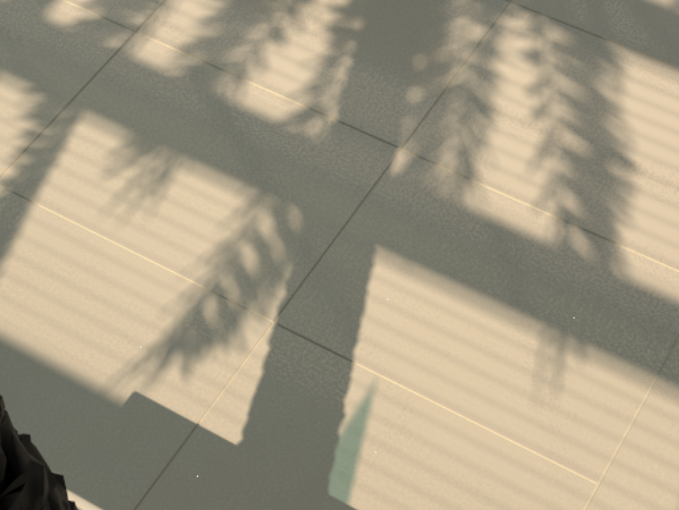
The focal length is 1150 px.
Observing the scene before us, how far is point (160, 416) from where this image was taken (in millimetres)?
3490

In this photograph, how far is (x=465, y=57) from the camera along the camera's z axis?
4.32m

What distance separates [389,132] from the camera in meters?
4.12

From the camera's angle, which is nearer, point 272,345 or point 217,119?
point 272,345

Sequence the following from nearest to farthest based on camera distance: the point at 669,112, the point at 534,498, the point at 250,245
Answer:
the point at 534,498, the point at 250,245, the point at 669,112

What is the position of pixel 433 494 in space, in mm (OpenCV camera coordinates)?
(276, 698, 3301)

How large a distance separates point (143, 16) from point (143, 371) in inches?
60.9

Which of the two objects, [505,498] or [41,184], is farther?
[41,184]

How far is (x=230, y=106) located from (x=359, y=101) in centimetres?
46

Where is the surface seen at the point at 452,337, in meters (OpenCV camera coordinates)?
(0.36, 0.26, 3.62)

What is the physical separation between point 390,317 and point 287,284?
0.36 m

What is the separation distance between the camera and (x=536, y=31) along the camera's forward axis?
14.4 ft

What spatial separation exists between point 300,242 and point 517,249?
2.34 ft

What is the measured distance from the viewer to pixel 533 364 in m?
3.55

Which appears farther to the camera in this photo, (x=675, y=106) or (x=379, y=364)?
(x=675, y=106)

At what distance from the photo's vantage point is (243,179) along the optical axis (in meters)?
4.03

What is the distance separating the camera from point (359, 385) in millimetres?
3528

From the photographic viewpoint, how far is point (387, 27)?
443 cm

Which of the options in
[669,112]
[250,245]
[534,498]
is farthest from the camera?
[669,112]

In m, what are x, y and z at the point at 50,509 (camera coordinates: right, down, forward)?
(-0.33, 0.29, 1.32)

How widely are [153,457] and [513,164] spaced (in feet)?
5.21

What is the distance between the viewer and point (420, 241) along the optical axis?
384 centimetres

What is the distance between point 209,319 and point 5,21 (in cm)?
157
